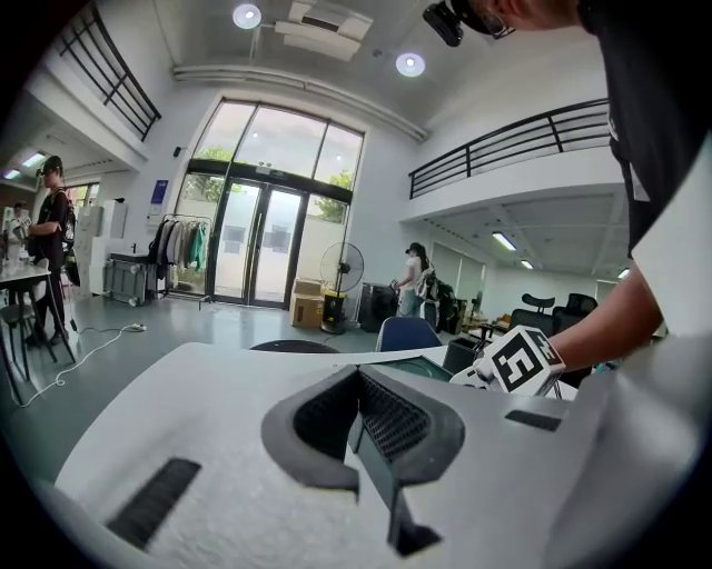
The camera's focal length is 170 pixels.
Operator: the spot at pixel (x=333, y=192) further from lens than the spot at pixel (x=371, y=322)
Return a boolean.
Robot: True
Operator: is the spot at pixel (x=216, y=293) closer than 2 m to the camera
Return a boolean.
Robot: False
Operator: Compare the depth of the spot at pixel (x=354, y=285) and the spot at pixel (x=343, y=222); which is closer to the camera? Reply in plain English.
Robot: It's the spot at pixel (x=354, y=285).
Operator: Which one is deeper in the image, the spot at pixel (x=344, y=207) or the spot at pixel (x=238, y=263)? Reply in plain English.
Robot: I think the spot at pixel (x=344, y=207).
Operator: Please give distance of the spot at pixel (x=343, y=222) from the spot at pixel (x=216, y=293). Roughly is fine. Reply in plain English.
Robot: Just about 3.1 m.
